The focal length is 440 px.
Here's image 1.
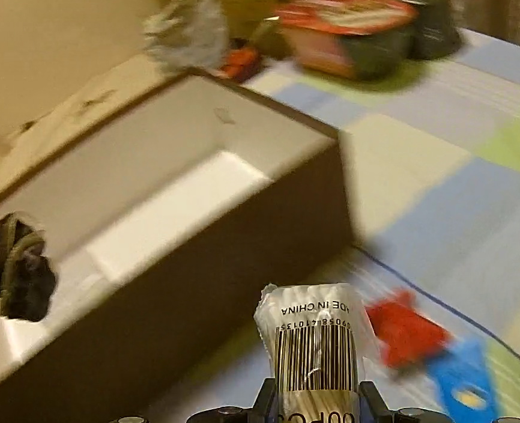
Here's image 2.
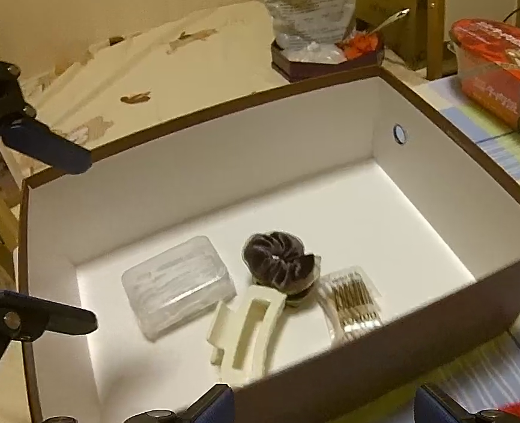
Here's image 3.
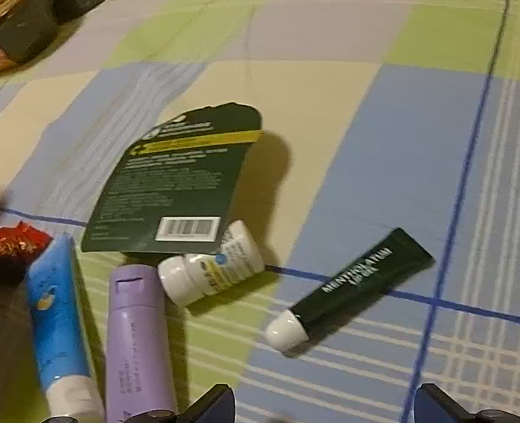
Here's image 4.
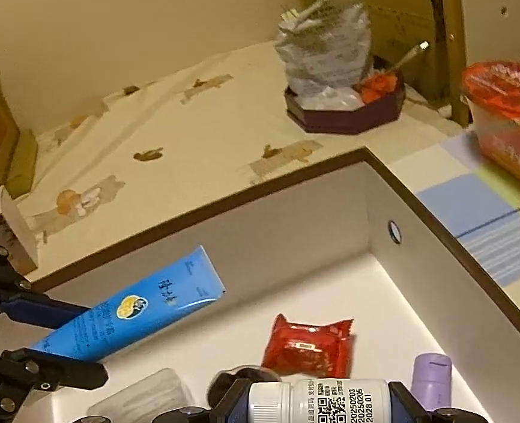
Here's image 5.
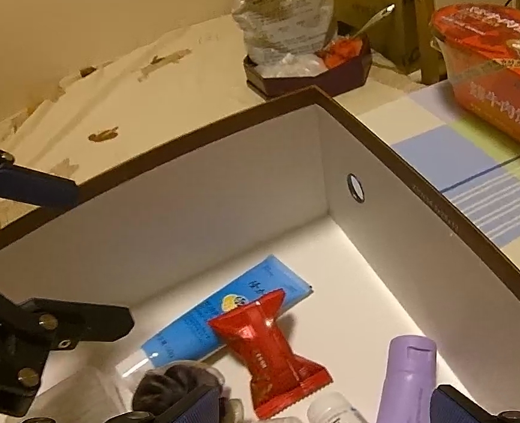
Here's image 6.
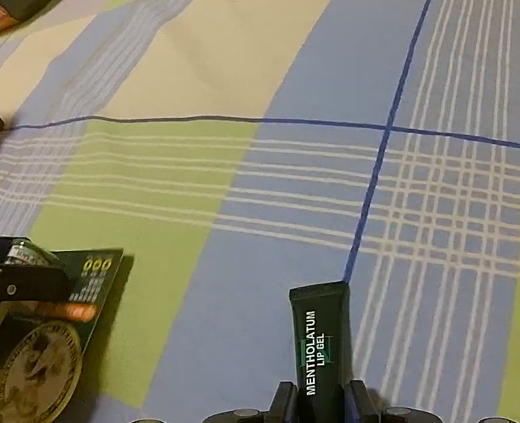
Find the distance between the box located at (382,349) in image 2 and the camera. 23.5 cm.
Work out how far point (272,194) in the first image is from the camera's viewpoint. About 30.5 cm.
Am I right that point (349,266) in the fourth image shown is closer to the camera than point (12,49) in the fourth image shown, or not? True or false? true
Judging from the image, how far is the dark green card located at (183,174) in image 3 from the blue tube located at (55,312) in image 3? ~10.8 cm
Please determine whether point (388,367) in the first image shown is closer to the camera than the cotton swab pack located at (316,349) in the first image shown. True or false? false
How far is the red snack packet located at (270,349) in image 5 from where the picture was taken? About 25.0 cm from the camera.
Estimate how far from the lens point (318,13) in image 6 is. I'd say 32.5 cm.
